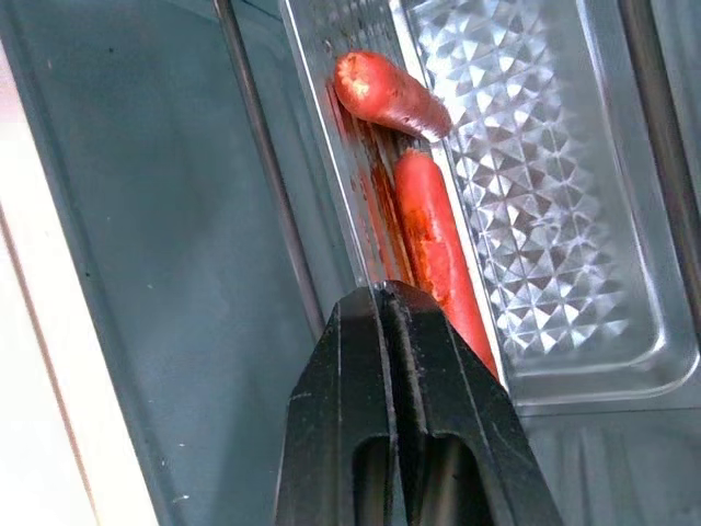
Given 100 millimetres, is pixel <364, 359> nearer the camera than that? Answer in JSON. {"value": true}
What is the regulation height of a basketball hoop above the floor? 10 feet (about 3.05 metres)
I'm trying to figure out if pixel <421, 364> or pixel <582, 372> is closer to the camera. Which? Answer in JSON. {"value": "pixel <421, 364>"}
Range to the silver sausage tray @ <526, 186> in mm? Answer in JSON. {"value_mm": 241}
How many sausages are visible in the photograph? Two
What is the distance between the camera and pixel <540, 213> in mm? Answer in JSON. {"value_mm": 240}
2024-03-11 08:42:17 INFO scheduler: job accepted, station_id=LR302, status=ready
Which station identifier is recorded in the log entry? The recorded station identifier is LR302.
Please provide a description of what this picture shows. The picture shows red sausages lying in a shiny metal tray beside a textured metal surface, with a black gripper extending from the bottom edge and a grey-blue surface to the left.
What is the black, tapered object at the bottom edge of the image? A gripper
